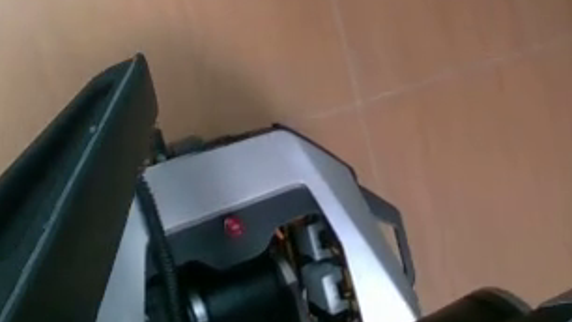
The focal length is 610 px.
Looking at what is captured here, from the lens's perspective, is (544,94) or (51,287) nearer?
(51,287)

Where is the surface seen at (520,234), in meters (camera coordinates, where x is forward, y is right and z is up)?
(1.544, 0.604, -0.189)

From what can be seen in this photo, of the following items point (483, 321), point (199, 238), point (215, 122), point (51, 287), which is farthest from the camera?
point (215, 122)

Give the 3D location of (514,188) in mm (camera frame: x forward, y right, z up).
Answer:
(1532, 588, -69)

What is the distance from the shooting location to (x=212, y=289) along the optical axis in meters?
1.01

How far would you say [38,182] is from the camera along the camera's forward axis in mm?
164

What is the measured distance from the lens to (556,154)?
1.58m

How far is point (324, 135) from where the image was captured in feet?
4.33

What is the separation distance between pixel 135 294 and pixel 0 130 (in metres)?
0.40

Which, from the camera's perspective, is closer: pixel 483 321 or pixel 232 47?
pixel 483 321

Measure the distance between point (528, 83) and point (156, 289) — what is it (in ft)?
3.55

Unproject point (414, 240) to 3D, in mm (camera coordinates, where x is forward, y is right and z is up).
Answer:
(1422, 300, -183)

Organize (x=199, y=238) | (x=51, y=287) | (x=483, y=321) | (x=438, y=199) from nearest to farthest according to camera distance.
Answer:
(x=51, y=287) < (x=483, y=321) < (x=199, y=238) < (x=438, y=199)

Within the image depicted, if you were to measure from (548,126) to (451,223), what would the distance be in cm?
40.2

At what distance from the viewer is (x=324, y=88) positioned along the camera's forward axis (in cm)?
131.5

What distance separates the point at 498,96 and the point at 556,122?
8.39 inches

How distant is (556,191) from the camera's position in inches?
62.52

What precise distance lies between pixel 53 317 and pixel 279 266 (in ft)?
3.07

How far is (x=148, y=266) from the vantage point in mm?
934

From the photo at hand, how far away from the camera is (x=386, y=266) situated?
42.90 inches

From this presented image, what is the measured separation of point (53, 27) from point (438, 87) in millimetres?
845

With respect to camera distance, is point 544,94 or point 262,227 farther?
point 544,94

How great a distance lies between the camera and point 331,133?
132.5cm
